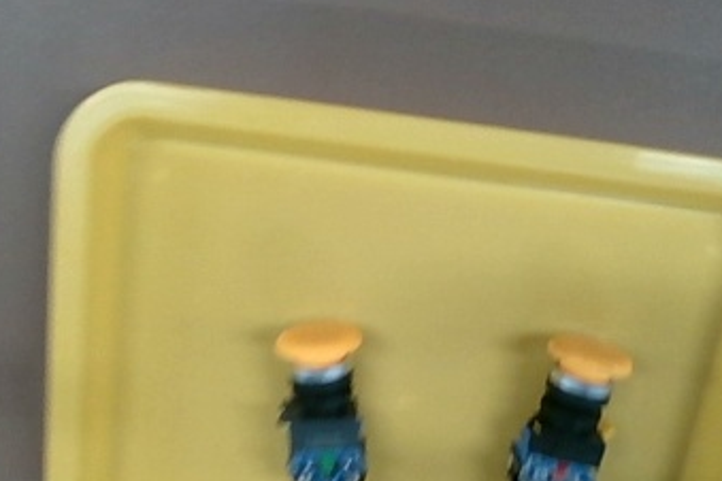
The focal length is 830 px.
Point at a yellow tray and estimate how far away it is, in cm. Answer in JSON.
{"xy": [222, 218], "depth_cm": 38.2}
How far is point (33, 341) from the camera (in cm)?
40.2
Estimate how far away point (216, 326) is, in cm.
39.7
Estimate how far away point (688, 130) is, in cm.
36.2
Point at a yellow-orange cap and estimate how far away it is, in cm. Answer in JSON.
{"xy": [314, 345], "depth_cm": 36.6}
